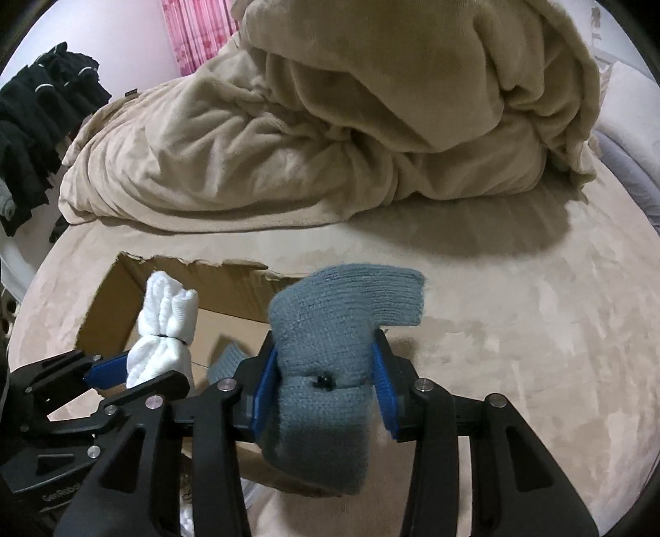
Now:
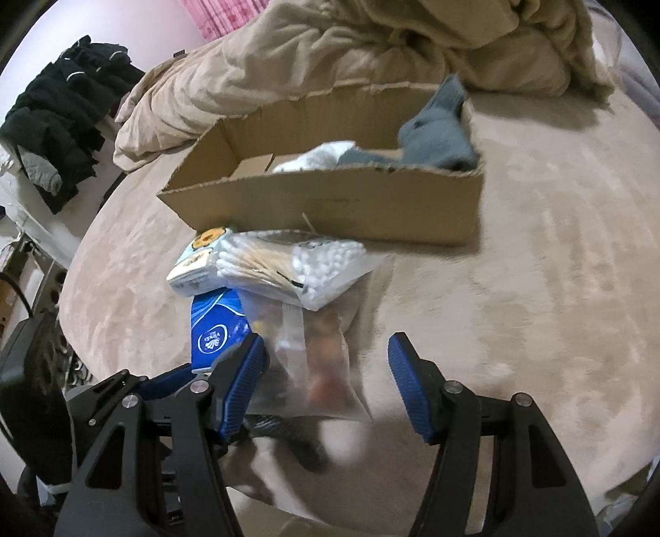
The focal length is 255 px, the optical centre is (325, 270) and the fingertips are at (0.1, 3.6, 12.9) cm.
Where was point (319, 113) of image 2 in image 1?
[215, 283]
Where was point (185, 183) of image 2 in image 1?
[91, 340]
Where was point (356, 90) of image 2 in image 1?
[249, 270]
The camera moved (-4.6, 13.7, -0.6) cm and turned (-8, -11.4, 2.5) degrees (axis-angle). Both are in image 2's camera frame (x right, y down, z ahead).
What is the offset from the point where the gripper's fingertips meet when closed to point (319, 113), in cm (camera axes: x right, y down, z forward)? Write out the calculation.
In image 1: (215, 283)
Lens distortion: too large to triangulate
Depth ≈ 21.1 cm
Right of the camera ≈ -0.6 cm
Down from the camera ≈ -15.1 cm
From the fingertips = (right, down, depth) - fingertips = (-0.6, -15.1, 21.1) - (0.1, 3.6, 12.9) = (-0.7, -18.7, 8.2) cm
Between the fingers? no
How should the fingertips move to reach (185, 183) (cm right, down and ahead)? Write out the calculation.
In image 1: (91, 340)
Lens distortion: too large to triangulate
Depth ≈ 21.6 cm
Right of the camera ≈ -14.1 cm
Down from the camera ≈ -8.8 cm
From the fingertips = (right, down, depth) - fingertips = (-14.1, -8.8, 21.6) - (0.1, 3.6, 12.9) = (-14.2, -12.4, 8.7) cm
Between the fingers? no
